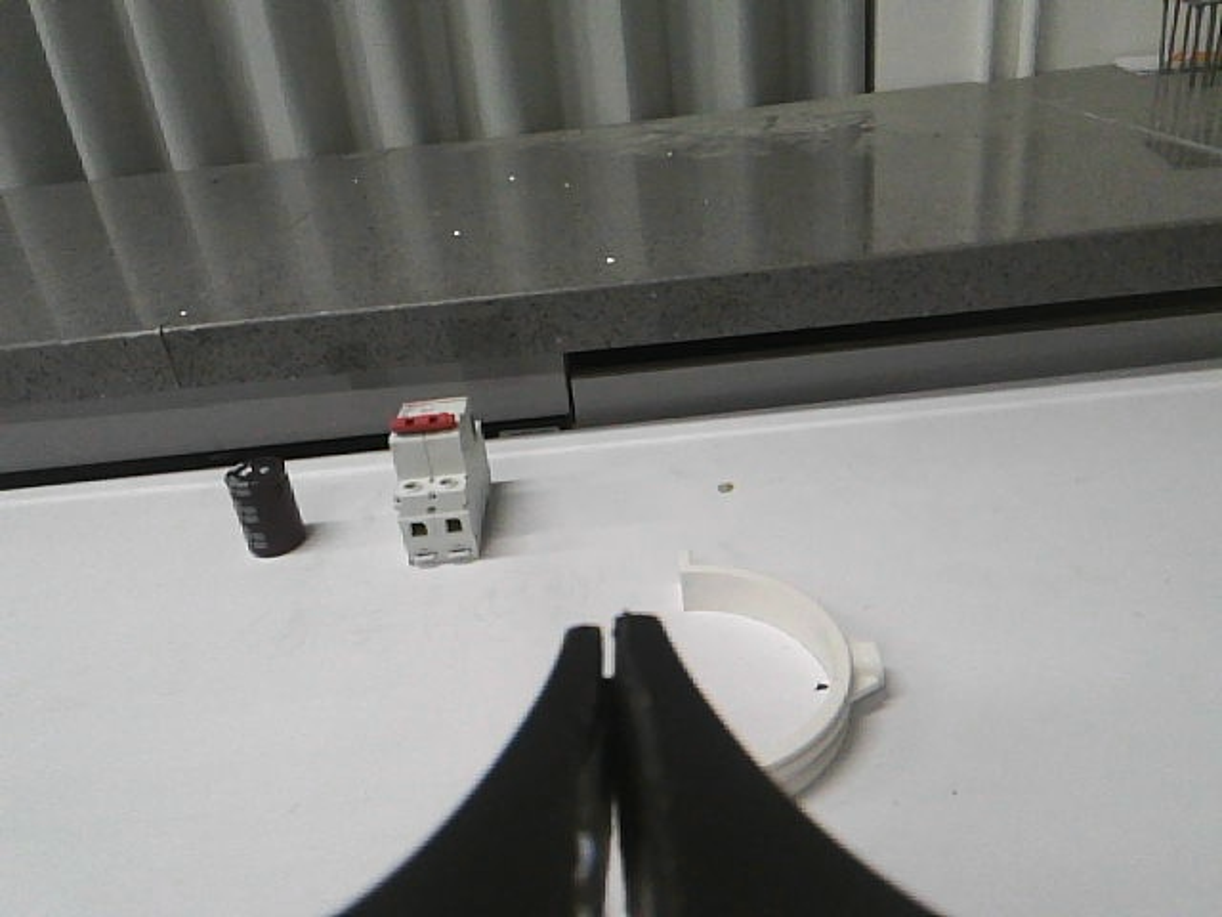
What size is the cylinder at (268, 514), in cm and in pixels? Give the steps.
Actual size ~ 5.1 cm
Opposite edges: (250, 460), (282, 552)
Size in the image = sqrt((282 - 250)**2 + (552 - 460)**2) = 97 px
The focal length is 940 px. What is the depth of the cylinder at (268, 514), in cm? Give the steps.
Distance = focal length * actual size / size in the image = 940 * 5.1 / 97 = 49.4 cm
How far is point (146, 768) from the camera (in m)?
0.37
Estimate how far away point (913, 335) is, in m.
0.58
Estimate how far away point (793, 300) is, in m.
0.55
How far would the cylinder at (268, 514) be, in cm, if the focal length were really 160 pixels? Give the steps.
Distance = focal length * actual size / size in the image = 160 * 5.1 / 97 = 8.4 cm
